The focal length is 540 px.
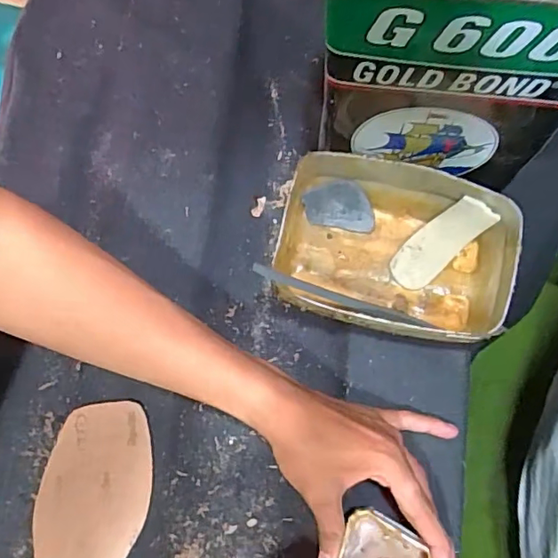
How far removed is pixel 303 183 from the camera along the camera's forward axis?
46.3 centimetres

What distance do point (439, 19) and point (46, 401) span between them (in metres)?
0.399

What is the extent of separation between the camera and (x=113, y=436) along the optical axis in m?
0.435

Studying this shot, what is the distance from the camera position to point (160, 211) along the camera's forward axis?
486 mm

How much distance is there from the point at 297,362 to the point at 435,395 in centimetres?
12.1

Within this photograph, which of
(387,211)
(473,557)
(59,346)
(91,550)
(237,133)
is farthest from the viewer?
(473,557)

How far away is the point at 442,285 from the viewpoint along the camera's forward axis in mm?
471

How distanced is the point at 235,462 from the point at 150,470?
0.071 meters

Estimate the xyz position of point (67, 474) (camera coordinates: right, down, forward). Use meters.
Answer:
(-0.171, 0.157, 0.425)

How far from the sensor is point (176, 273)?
18.84 inches

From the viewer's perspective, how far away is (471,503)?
0.942 metres

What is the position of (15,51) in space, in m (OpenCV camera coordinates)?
(-0.259, -0.223, 0.534)

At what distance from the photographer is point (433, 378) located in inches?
17.88

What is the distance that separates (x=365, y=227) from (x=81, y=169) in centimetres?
26.9

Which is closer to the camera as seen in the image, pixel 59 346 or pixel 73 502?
pixel 59 346

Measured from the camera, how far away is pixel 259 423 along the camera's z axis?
37.8cm

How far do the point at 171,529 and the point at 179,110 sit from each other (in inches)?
14.73

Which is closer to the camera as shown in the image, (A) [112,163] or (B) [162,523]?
(B) [162,523]

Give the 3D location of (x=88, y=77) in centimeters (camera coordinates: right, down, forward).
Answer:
(-18.5, -19.5, 52.8)

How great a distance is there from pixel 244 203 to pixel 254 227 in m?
0.024

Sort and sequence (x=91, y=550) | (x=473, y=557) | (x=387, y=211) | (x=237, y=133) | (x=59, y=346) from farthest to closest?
1. (x=473, y=557)
2. (x=237, y=133)
3. (x=387, y=211)
4. (x=91, y=550)
5. (x=59, y=346)

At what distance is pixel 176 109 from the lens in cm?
51.9

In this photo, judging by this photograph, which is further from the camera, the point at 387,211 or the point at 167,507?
the point at 387,211
